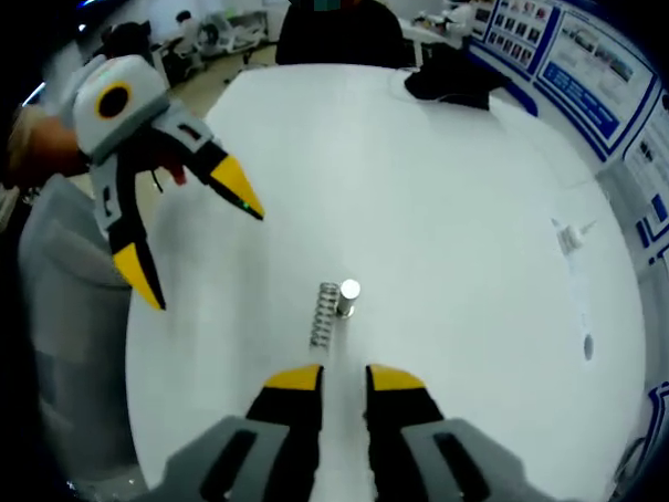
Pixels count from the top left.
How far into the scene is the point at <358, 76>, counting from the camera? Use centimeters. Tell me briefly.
Close to 41.1 cm.
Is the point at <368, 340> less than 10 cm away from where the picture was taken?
No.
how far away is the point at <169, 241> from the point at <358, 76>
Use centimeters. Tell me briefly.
Straight line: 48.5 cm.
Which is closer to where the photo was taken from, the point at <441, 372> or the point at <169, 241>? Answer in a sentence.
The point at <441, 372> is nearer.
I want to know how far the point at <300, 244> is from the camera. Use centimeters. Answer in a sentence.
The camera is 21.4 cm from the point at <300, 244>.
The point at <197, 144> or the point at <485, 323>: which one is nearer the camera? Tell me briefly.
Should be the point at <197, 144>.
